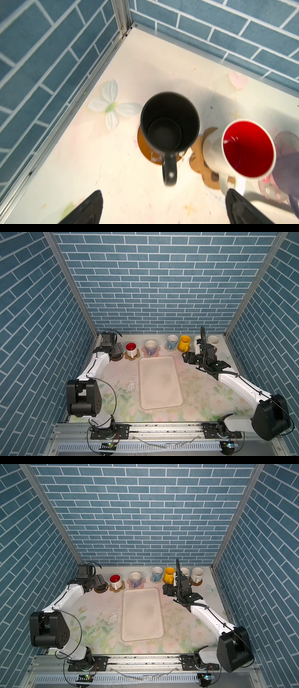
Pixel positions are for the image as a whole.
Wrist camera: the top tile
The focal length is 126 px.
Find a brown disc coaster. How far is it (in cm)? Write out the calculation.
Pixel: (143, 149)
Edge pixels: (137, 134), (158, 164)
Size in pixels = √((158 − 137)² + (164 − 134)²) = 37 px
True size ≈ 7.2 cm
Distance = focal length × true size ÷ size in pixels = 126 × 7.2 ÷ 37 = 24.5 cm
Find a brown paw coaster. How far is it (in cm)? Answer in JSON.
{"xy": [196, 163], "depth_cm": 25.6}
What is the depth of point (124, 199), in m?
0.233
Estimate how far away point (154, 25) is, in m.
0.372
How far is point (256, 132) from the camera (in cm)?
20.5
